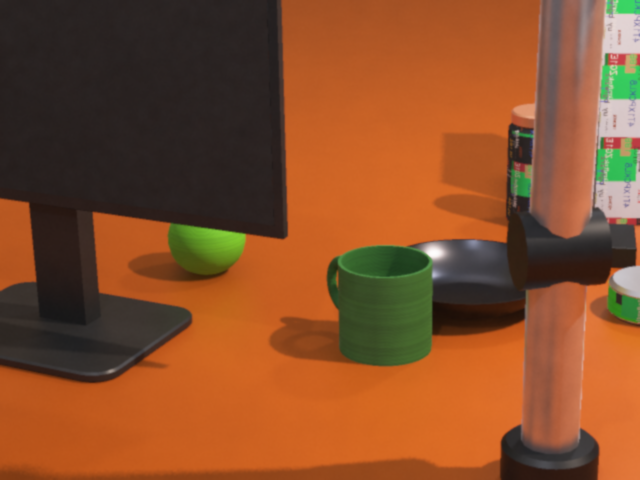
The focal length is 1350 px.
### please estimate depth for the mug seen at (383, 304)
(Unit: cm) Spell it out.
One hundred twenty-one centimetres

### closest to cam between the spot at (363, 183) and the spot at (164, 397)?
The spot at (164, 397)

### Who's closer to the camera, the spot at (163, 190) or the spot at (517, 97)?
The spot at (163, 190)

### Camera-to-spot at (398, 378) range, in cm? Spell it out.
One hundred twenty-one centimetres

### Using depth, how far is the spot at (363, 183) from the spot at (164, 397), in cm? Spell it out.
Sixty-five centimetres

